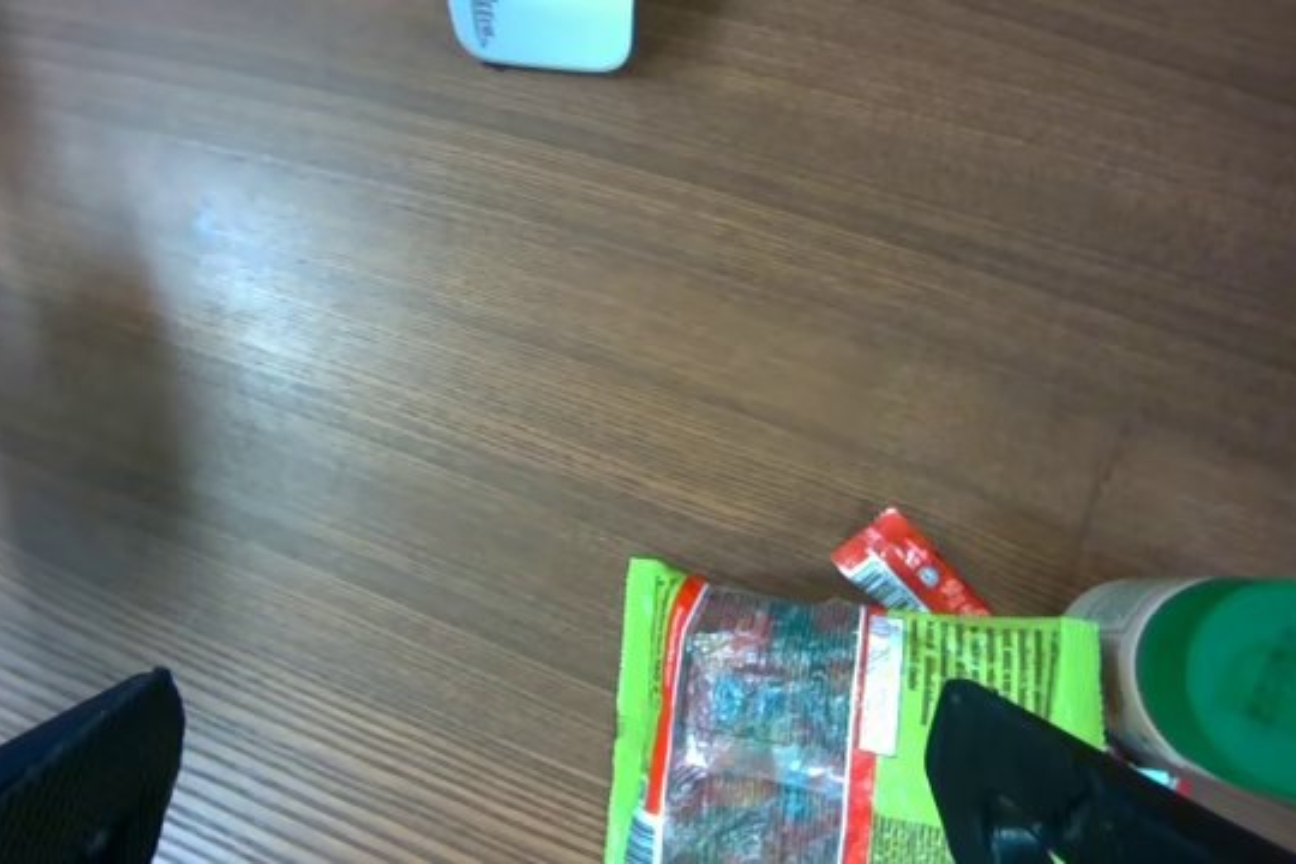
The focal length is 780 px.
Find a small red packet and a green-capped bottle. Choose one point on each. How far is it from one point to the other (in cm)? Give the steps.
Small red packet: at (903, 570), depth ≈ 31.8 cm
Green-capped bottle: at (1234, 685), depth ≈ 23.6 cm
Offset across the image ≈ 6.8 cm
Depth offset = 31.8 − 23.6 = 8.2 cm
Straight-line distance = √(offset across the image² + depth offset²) = √(6.8² + 8.2²) = 10.7 cm
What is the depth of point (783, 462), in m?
0.35
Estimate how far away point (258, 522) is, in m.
0.37
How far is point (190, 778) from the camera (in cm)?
34.8
